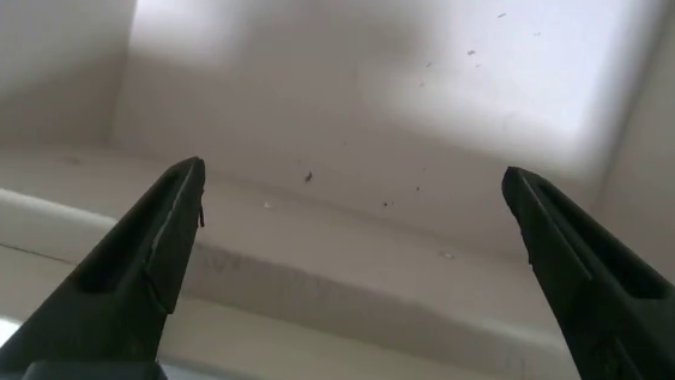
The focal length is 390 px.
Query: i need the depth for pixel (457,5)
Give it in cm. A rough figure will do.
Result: 26
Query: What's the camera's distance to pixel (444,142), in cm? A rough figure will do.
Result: 27
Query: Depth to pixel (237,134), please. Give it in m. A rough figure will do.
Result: 0.27
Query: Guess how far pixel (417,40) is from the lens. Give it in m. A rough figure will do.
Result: 0.26
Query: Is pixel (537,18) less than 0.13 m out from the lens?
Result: nope
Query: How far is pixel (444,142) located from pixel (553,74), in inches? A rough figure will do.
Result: 3
